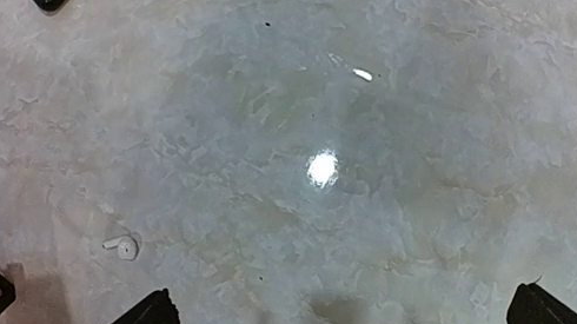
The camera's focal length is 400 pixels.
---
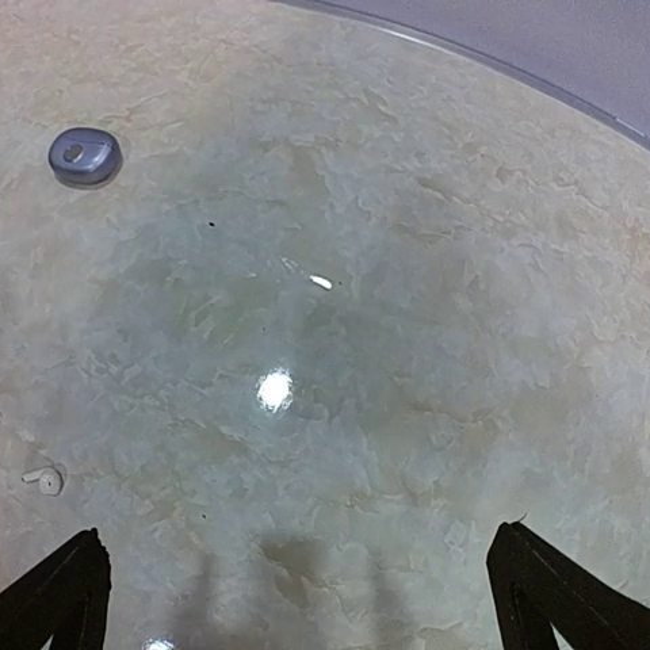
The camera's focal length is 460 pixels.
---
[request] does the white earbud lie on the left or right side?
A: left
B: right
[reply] A: left
